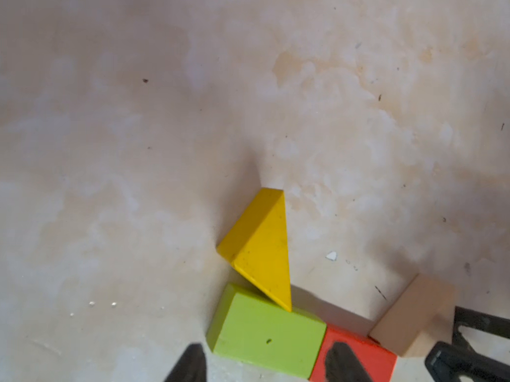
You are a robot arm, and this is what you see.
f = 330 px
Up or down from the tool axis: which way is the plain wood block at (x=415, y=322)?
Down.
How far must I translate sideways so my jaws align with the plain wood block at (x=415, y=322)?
Right: 92 millimetres.
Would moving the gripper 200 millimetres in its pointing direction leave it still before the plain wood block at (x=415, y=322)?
No.
